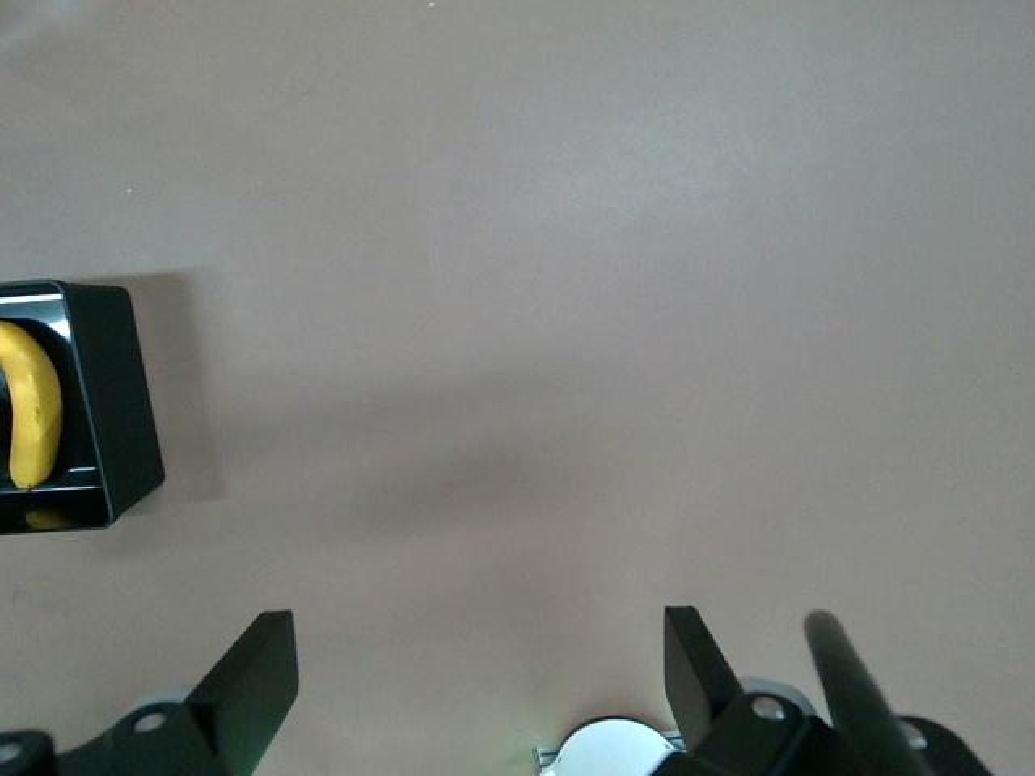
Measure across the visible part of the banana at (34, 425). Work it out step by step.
True span ≈ 16.4 cm
Edge pixels: (26, 331), (40, 484)
Span in the image = √((40 - 26)² + (484 - 331)²) = 154 px
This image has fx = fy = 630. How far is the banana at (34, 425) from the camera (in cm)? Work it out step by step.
Depth = focal length · true span / span in the image = 630 · 16.4 / 154 = 67.1 cm
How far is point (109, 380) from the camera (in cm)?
60.8
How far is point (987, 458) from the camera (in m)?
0.646
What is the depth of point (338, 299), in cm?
65.1
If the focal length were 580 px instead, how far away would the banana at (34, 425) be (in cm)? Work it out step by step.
Depth = focal length · true span / span in the image = 580 · 16.4 / 154 = 61.8 cm
